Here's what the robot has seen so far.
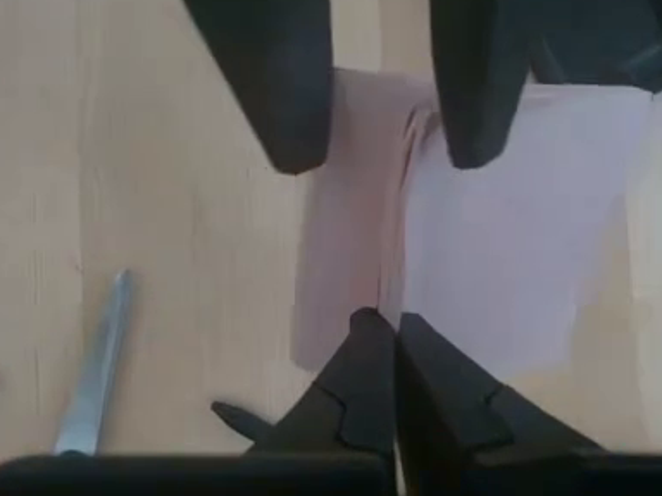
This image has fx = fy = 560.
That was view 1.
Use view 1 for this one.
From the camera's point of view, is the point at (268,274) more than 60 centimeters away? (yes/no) No
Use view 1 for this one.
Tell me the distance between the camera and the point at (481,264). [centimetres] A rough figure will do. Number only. 13
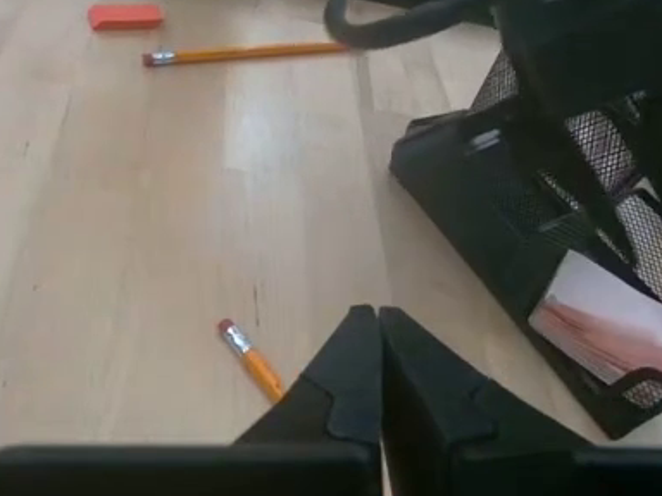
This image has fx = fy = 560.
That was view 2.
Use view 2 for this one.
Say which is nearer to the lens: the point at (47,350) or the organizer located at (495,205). point at (47,350)
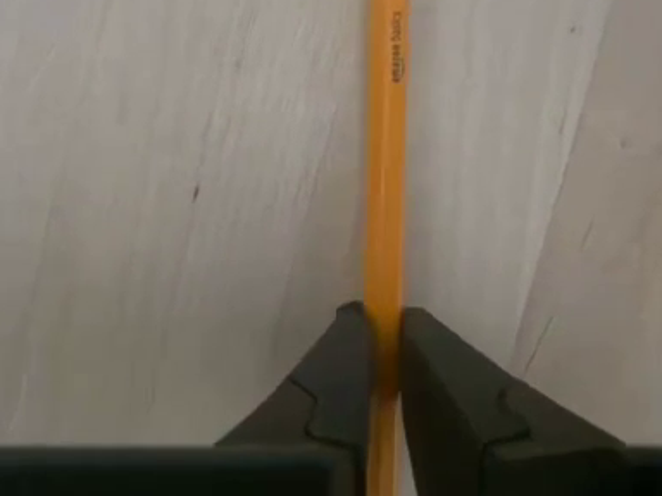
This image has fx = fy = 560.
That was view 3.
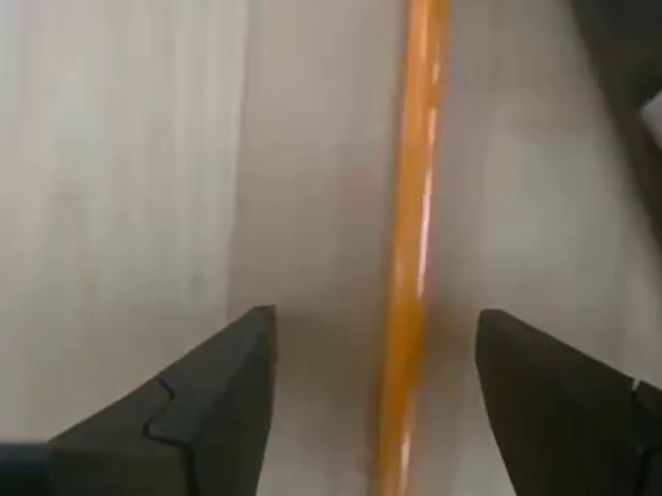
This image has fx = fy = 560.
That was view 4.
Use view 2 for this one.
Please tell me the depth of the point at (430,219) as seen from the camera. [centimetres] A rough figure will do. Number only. 35
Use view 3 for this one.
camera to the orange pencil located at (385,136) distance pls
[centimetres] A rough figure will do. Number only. 10
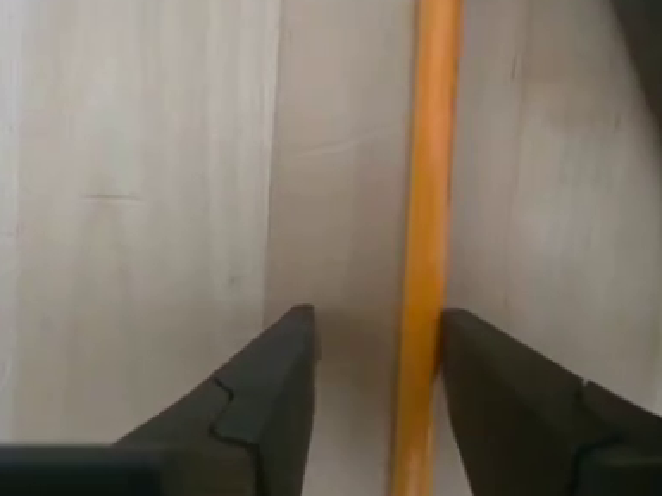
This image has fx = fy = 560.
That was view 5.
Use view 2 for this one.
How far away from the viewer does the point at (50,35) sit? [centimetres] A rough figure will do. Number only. 37
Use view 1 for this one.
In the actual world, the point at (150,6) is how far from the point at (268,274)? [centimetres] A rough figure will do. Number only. 13
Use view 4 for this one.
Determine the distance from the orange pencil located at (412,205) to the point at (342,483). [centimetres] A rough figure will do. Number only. 6
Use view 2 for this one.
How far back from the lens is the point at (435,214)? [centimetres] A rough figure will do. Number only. 35
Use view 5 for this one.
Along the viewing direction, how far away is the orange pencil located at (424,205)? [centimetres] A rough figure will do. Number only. 11
